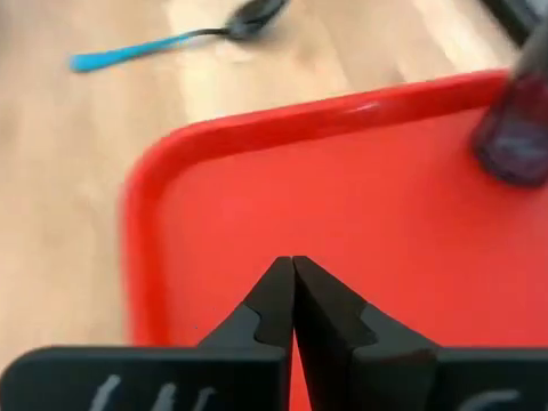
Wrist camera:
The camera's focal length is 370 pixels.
spatial distance the surface at column 177, row 223 to the surface at column 223, row 260 = 4.3cm
range to the surface at column 111, row 316 = 22.7cm
farther from lens, the surface at column 461, row 19 or the surface at column 177, row 223 = The surface at column 461, row 19
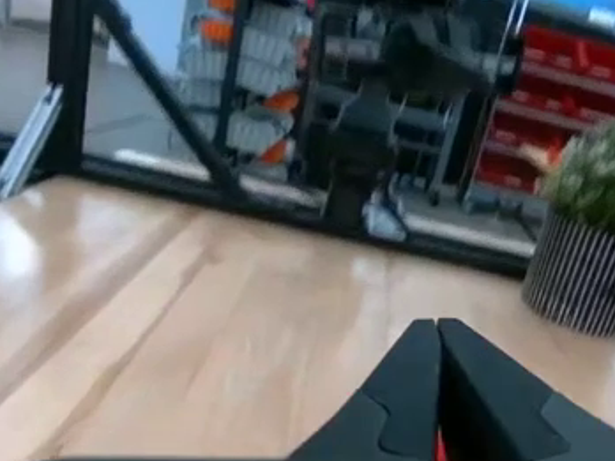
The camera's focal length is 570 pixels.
spatial distance the surface at column 285, row 189 to the surface at column 585, row 336 = 45.4cm
range to the surface at column 290, row 340 = 47.8cm
farther from lens, the surface at column 271, row 198 or the surface at column 587, row 255 = The surface at column 271, row 198
